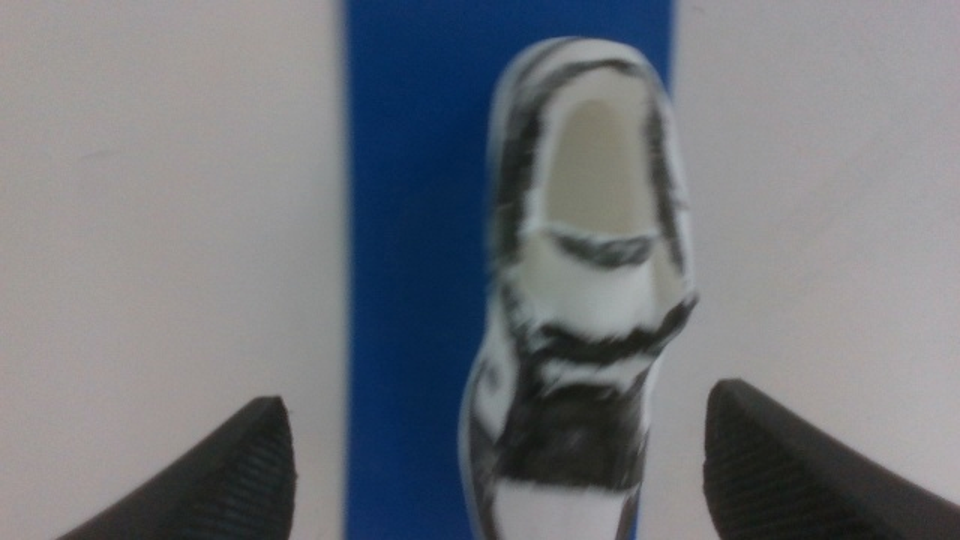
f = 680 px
the shoe near (584, 314) ahead of fingertips along the tool axis (metres) ... 0.036
offset from gripper axis to the shoe near (584, 314) (metres; use signs: + is right and up) ... 0.019, 0.009
